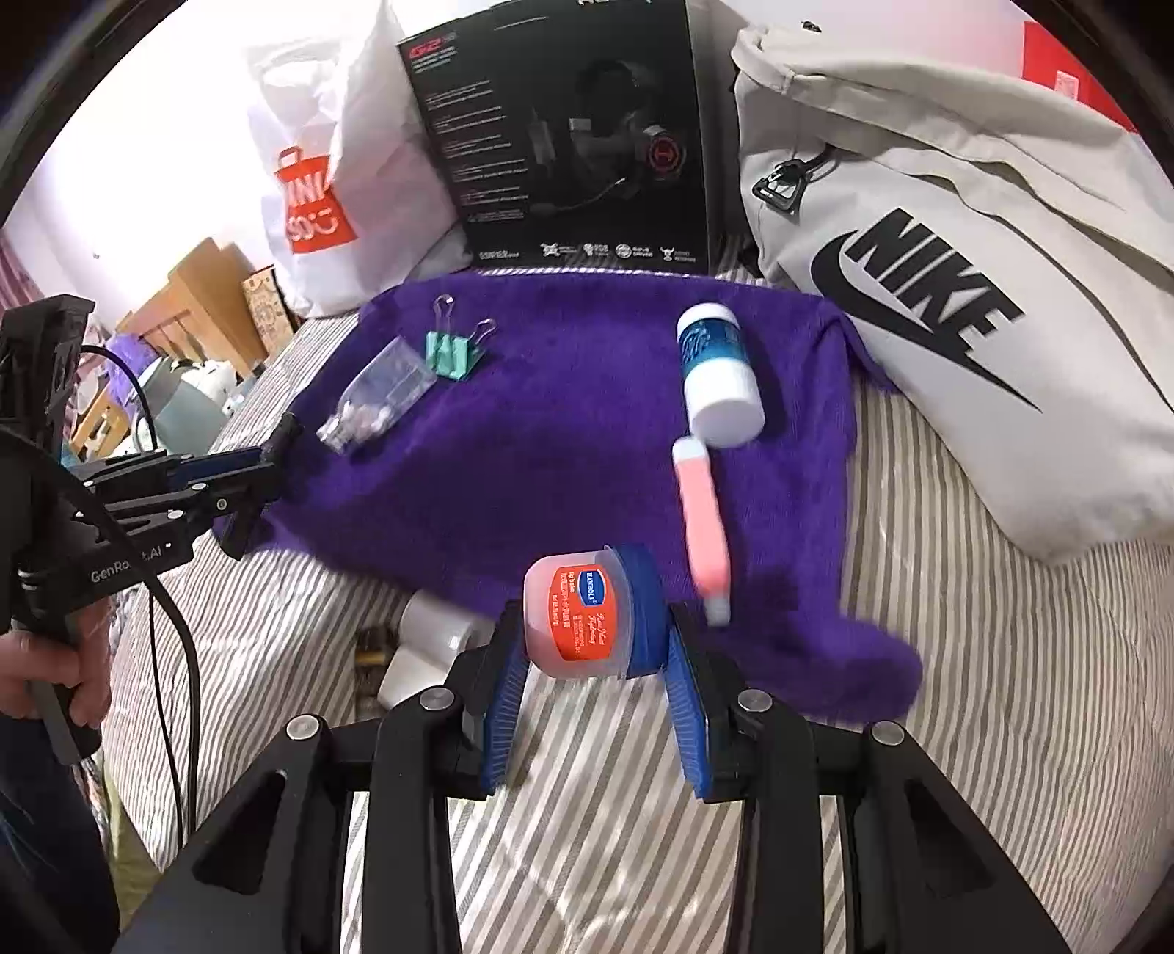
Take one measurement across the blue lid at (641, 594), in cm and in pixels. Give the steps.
Physical span ≈ 3.4 cm
Opposite edges: (636, 544), (649, 674)
Span in the image = sqrt((649 - 636)^2 + (674 - 544)^2) = 131 px
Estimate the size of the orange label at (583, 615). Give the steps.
Physical span ≈ 2.5 cm
Opposite edges: (581, 565), (585, 660)
Span in the image = sqrt((585 - 581)^2 + (660 - 565)^2) = 95 px
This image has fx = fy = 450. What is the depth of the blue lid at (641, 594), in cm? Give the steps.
Distance from the camera = focal length * physical span / span in the image = 450 * 3.4 / 131 = 11.7 cm
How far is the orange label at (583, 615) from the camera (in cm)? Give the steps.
Distance from the camera = focal length * physical span / span in the image = 450 * 2.5 / 95 = 11.8 cm
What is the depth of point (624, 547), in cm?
12.0
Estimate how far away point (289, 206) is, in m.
0.259
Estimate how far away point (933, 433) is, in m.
0.202
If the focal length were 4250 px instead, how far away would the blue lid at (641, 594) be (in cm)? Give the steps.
Distance from the camera = focal length * physical span / span in the image = 4250 * 3.4 / 131 = 110.3 cm
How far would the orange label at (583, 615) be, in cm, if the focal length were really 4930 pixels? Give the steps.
Distance from the camera = focal length * physical span / span in the image = 4930 * 2.5 / 95 = 129.7 cm
